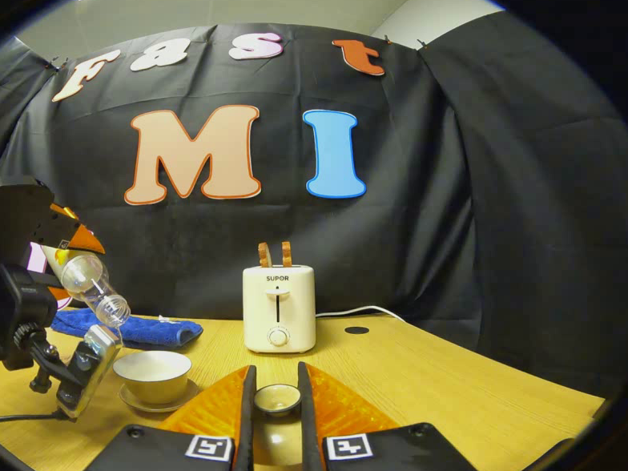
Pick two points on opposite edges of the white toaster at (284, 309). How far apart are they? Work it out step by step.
Real span ≈ 13.5 cm
Edge pixels: (243, 309), (314, 309)
Span in pixels = 314 − 243 = 71 px
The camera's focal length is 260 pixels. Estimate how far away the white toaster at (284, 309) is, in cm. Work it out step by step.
Depth = focal length × real span ÷ span in pixels = 260 × 13.5 ÷ 71 = 49.4 cm
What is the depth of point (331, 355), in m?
0.439
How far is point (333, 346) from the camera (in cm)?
48.9
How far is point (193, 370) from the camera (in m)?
0.368
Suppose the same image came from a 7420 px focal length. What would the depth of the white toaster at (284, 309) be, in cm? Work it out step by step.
Depth = focal length × real span ÷ span in pixels = 7420 × 13.5 ÷ 71 = 1410.8 cm
